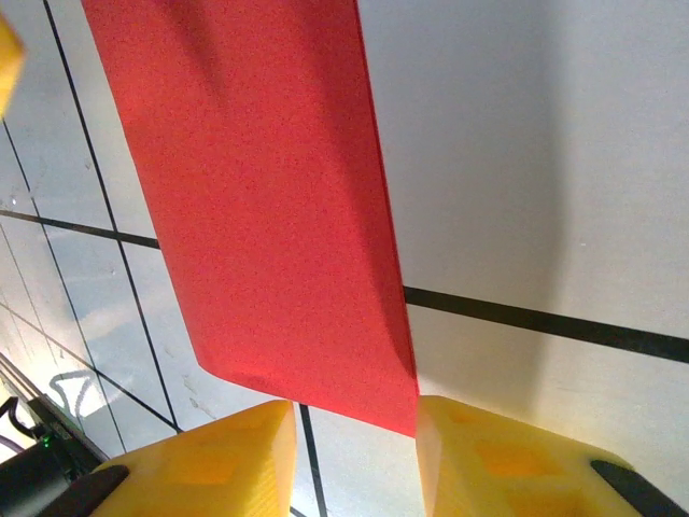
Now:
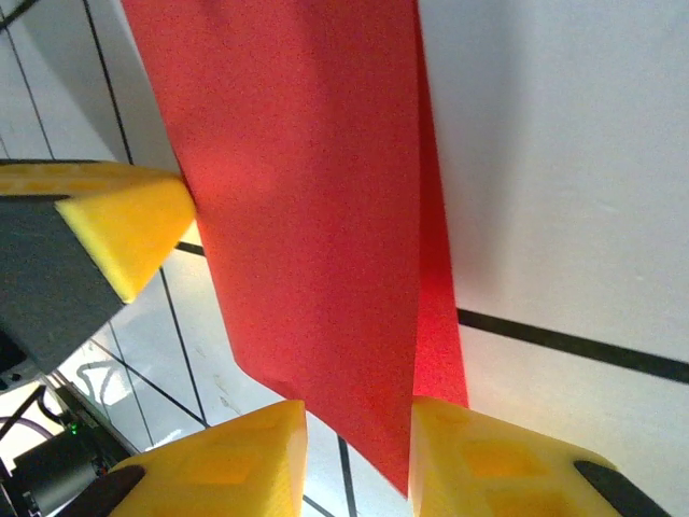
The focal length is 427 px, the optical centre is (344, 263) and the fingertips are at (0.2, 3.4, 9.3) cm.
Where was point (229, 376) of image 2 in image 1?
[197, 375]
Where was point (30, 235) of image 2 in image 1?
out of view
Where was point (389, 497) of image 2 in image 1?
[360, 494]
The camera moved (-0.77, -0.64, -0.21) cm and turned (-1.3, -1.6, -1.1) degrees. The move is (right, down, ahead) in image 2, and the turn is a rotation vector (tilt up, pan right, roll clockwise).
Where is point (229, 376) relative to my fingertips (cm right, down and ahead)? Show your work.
Same point in image 1: (197, 375)
Lens distortion: small
Corrected for the turn = (197, 375) rotated by (1.3, 1.6, 1.1) degrees = (209, 361)
Shift in x = 209 − 229 = -20 px
Pixels from centre = 209 − 344 = -135 px
Depth = (focal length × move right − pixels from centre × move ahead) ÷ shift = (427 × (-0.77) − (-135) × (-0.21)) ÷ (-20) = (-328.79 − 28.35) ÷ (-20) = -357.14 ÷ (-20) = 17.9 cm
Right of the camera = (x − centre x) × depth ÷ focal length = (229 − 344) × 17.9 ÷ 427 = -4.8 cm
Down from the camera = (y − centre y) × depth ÷ focal length = (376 − 263) × 17.9 ÷ 427 = 4.7 cm
Offset = (right, down, depth) − fingertips = (-4.8, 4.7, 17.9) − (0.2, 3.4, 9.3) = (-5.0, 1.3, 8.6) cm
Between the fingers? no
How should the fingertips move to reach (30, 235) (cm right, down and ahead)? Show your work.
Same point in image 1: out of view, so can't triangulate
Estimated depth ≈ 11.0 cm
Right of the camera = (x − centre x) × depth ÷ focal length = (30 − 344) × 11.0 ÷ 427 = -8.1 cm
Down from the camera = (y − centre y) × depth ÷ focal length = (235 − 263) × 11.0 ÷ 427 = -0.7 cm
Offset = (right, down, depth) − fingertips = (-8.1, -0.7, 11.0) − (0.2, 3.4, 9.3) = (-8.3, -4.1, 1.7) cm
Between the fingers? no
